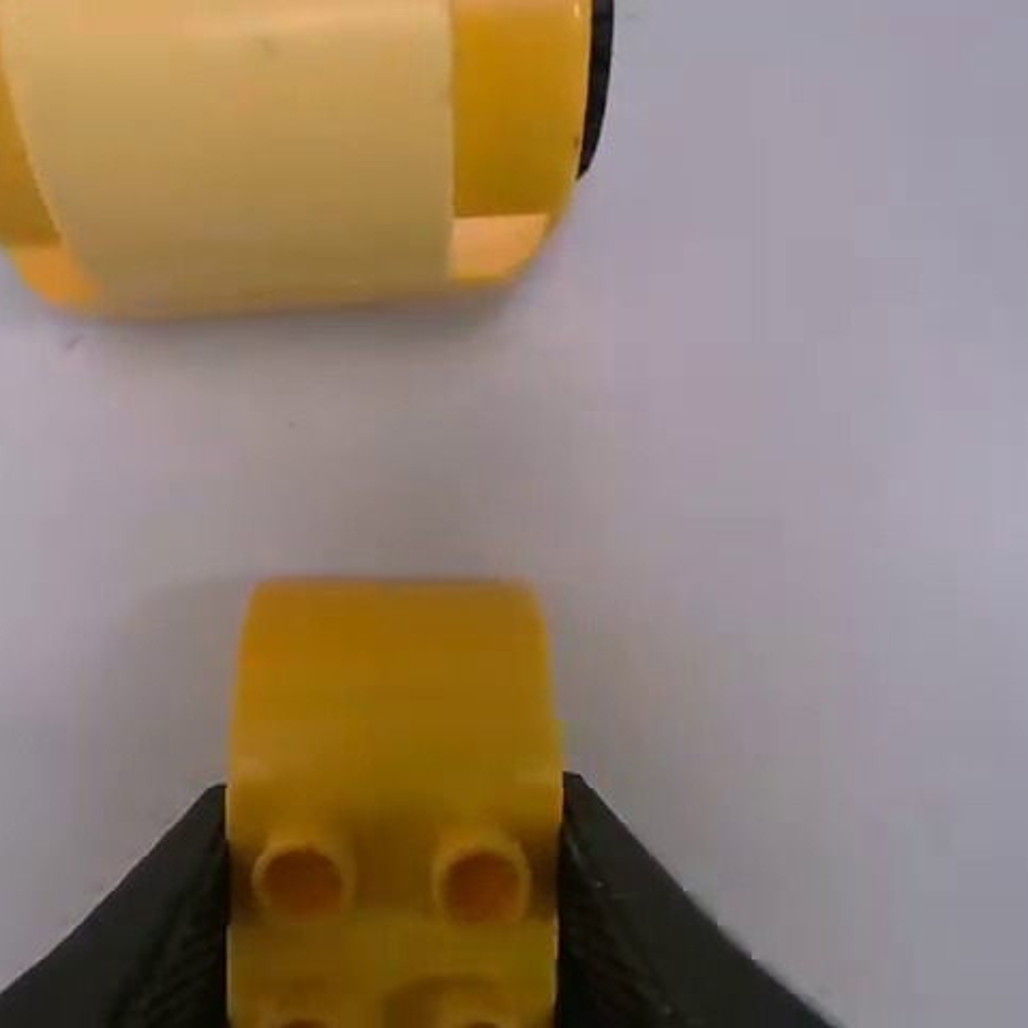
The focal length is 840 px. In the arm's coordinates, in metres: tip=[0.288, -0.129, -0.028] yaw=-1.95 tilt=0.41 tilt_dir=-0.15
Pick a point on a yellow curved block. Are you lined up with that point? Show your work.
Yellow curved block: pixel (397, 772)
Going straight down, the gripper lands at: (397, 825)
Error right in the picture ≈ 0.002 m
Error up in the picture ≈ 0.012 m
Picture right, in the arm's axes = (cos(yaw), sin(yaw)) = (cos(-1.95), sin(-1.95)) = (-0.370, -0.929)
Picture up, in the arm's axes = (-sin(yaw), cos(yaw)) = (0.929, -0.370)
Move = error right × picture right + error up × picture up = 0.002 × (-0.370, -0.929) + 0.012 × (0.929, -0.370) = (0.010, -0.006) m
Target = tip + move = (0.288, -0.129) + (0.010, -0.006) = (0.298, -0.135) m
Distance to move = √(0.010² + (-0.006)²) = 0.012 m
Lined up (within 0.02 m)? 0.012 < 0.02, so yes
